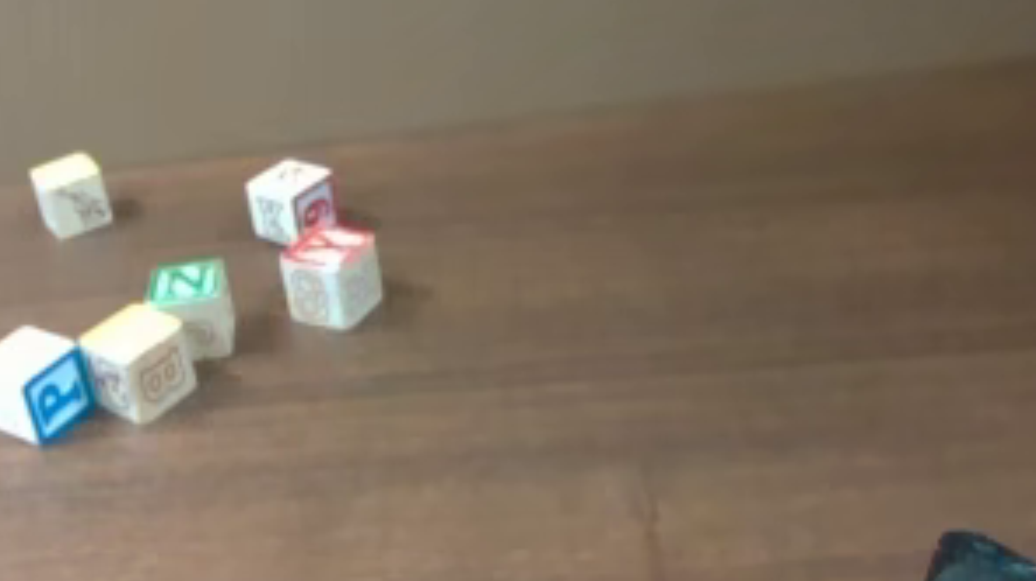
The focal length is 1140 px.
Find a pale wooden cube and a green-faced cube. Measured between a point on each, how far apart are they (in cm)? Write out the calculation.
Pale wooden cube: pixel (138, 344), depth ≈ 42.7 cm
Green-faced cube: pixel (190, 292), depth ≈ 45.5 cm
Offset across the image ≈ 2.3 cm
Depth offset = 45.5 − 42.7 = 2.8 cm
Straight-line distance = √(offset across the image² + depth offset²) = √(2.3² + 2.8²) = 3.6 cm
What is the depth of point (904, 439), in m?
0.365
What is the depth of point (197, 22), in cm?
61.8
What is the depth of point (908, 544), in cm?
32.7
